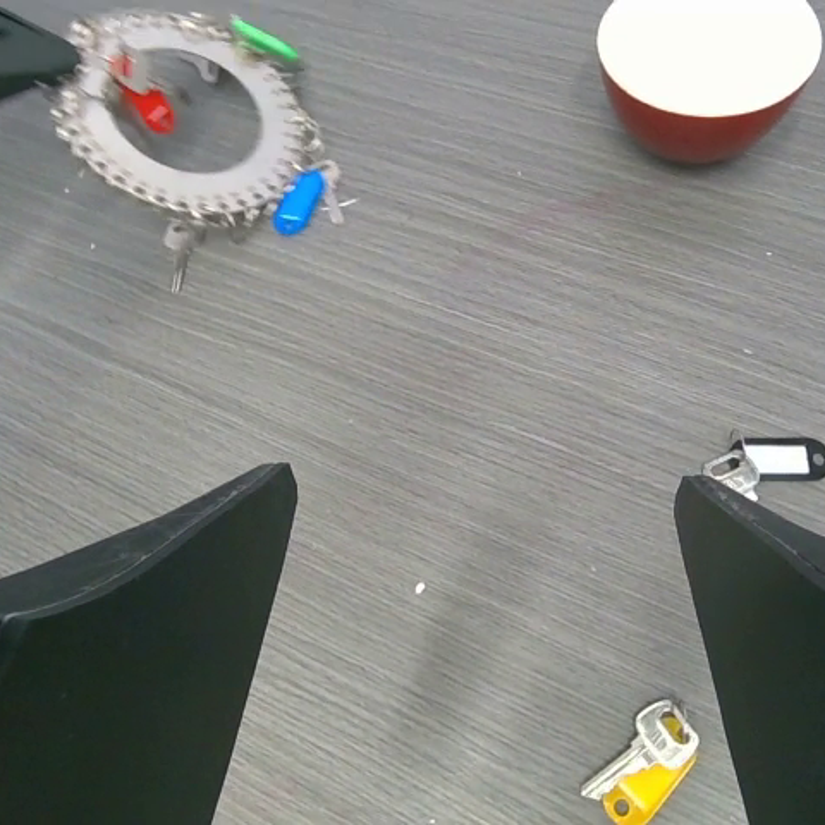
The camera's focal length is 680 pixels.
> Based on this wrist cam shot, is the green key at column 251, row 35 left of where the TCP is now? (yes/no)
yes
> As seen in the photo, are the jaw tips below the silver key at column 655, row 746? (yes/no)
no
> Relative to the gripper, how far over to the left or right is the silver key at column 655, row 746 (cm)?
right 7.1 centimeters
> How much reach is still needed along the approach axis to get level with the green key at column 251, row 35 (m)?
approximately 0.376 meters
